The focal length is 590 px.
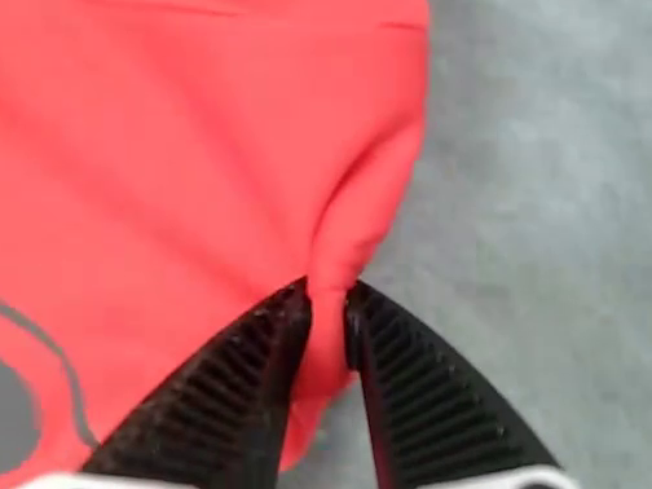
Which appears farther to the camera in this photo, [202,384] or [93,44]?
[93,44]

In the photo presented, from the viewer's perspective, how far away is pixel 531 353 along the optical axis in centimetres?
19.4

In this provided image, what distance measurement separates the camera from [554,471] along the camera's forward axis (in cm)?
7.9

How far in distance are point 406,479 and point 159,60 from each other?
0.12 metres

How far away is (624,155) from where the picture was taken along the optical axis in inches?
6.82

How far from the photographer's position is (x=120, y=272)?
6.36 inches

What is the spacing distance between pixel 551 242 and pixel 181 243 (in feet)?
0.36

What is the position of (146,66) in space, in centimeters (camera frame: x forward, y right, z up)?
(15.6, -4.7, 4.7)

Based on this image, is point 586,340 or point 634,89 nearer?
point 634,89

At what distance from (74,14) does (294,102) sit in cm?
6.1

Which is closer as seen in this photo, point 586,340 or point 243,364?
point 243,364

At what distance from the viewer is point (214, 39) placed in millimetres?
153

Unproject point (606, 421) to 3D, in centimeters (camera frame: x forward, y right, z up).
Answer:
(20.5, 9.8, -6.2)

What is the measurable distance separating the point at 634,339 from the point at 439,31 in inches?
4.75

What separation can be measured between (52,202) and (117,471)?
0.10 meters

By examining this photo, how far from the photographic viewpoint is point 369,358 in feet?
0.35

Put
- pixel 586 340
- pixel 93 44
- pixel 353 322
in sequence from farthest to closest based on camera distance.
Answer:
pixel 586 340
pixel 93 44
pixel 353 322

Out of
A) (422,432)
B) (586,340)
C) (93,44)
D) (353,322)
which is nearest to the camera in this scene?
(422,432)

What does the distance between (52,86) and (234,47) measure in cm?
4.9

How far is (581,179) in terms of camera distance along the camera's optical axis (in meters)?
0.17

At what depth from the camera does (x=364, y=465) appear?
205 millimetres

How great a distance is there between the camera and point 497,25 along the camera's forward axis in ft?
0.52

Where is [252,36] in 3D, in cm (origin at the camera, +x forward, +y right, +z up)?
(15.3, -1.9, 5.4)
